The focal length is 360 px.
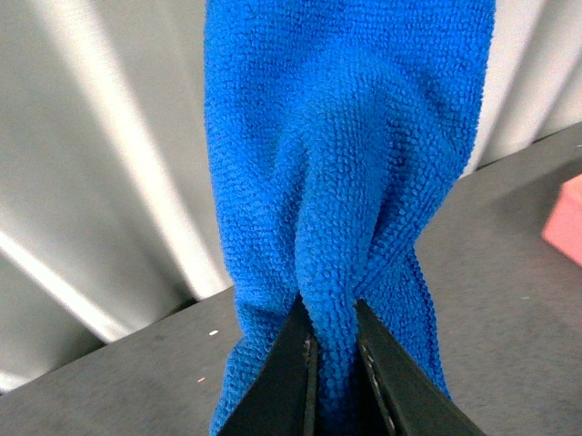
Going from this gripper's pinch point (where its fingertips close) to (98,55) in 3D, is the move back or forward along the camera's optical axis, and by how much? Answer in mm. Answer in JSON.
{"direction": "forward", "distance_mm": 180}

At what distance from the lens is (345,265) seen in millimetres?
80

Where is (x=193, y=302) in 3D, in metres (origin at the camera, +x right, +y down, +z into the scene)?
(-0.153, 0.124, 0.567)

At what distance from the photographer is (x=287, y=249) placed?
0.094m

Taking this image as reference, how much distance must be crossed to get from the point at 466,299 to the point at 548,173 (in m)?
0.338

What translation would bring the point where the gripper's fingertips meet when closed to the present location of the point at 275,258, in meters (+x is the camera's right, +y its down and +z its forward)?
(-0.013, -0.012, -0.006)

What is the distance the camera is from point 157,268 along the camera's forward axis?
0.501 meters

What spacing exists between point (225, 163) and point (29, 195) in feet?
1.000

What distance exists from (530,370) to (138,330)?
0.523 m

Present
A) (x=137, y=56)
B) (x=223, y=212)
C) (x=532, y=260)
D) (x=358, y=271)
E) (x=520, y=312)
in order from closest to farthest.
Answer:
(x=358, y=271)
(x=223, y=212)
(x=137, y=56)
(x=520, y=312)
(x=532, y=260)

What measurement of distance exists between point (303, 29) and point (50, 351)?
564 millimetres

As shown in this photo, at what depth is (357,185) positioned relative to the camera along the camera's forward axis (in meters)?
0.086

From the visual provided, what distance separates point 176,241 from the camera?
0.442 m

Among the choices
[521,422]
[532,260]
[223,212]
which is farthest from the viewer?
[532,260]

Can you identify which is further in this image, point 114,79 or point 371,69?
point 114,79

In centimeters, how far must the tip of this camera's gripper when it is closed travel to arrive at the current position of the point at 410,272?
2.8

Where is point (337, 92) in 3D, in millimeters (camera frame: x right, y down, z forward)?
(13, -35, 97)

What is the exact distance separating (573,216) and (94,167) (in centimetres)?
60.6

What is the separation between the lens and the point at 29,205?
325 millimetres

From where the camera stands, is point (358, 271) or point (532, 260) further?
point (532, 260)

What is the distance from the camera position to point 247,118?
0.106m

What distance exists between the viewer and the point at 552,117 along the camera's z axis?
0.678 meters

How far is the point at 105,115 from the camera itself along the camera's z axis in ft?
1.006

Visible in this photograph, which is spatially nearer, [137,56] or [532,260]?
[137,56]

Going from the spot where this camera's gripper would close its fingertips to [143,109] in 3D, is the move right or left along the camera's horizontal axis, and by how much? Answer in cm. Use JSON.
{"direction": "left", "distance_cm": 13.4}

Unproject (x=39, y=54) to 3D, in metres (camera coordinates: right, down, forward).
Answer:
(-0.191, -0.128, 0.273)

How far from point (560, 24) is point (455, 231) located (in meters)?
0.321
